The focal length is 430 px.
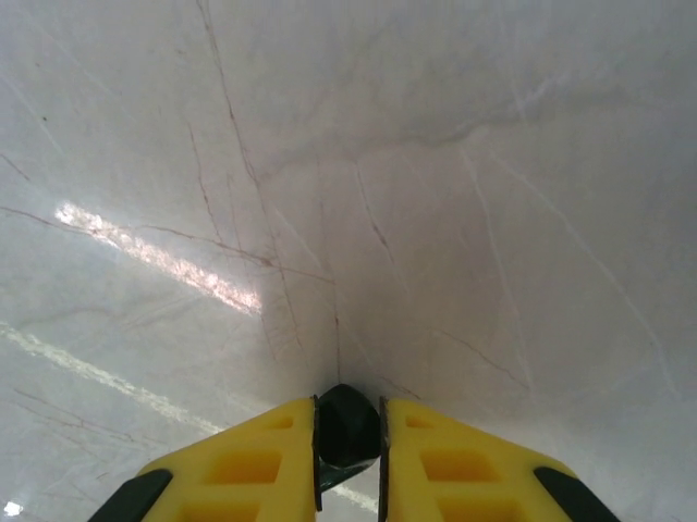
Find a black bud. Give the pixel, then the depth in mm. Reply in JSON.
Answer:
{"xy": [346, 427], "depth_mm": 85}

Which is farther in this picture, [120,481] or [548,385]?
[120,481]

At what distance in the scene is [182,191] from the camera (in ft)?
0.271

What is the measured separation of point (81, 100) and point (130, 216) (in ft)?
0.074

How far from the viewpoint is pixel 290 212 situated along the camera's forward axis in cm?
8.2

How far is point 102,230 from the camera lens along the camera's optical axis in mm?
87

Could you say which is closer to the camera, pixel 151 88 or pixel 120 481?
pixel 151 88

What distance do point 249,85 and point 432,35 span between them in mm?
32

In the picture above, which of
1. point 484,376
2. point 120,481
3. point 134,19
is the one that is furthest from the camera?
point 120,481

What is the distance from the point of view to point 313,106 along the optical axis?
0.075 m

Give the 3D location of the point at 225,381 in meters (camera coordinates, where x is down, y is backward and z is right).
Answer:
(0.027, -0.098, -0.027)

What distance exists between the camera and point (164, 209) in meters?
0.084

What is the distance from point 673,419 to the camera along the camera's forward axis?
0.092m

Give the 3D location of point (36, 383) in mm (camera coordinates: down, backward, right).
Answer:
(30, -103, -75)

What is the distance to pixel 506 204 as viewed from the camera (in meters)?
0.078

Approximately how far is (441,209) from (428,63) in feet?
0.083

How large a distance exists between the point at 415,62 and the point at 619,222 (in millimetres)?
47

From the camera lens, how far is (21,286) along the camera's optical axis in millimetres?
94
